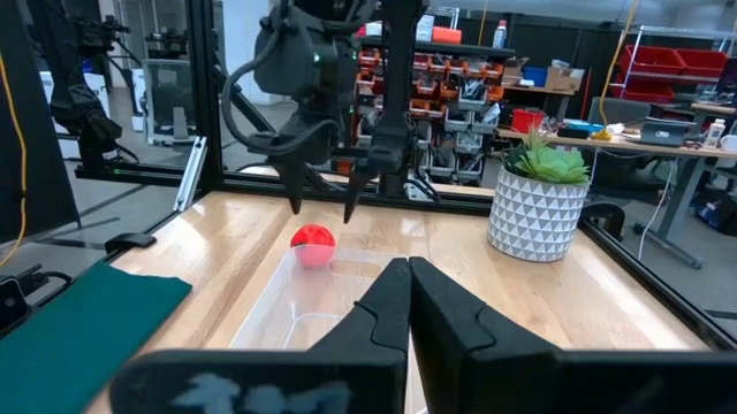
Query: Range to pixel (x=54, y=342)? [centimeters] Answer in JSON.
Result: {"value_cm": 33.0}
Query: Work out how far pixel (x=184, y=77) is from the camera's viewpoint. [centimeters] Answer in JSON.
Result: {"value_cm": 290.8}
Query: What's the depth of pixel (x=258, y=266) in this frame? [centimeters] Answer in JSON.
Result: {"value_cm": 50.1}
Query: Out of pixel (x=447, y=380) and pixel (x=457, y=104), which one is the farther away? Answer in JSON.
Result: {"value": "pixel (x=457, y=104)"}
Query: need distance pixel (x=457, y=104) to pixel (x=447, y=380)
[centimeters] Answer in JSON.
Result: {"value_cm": 225.8}
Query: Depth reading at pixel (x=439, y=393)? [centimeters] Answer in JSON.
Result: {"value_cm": 7.4}
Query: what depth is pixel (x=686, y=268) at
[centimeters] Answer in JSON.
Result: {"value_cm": 244.1}
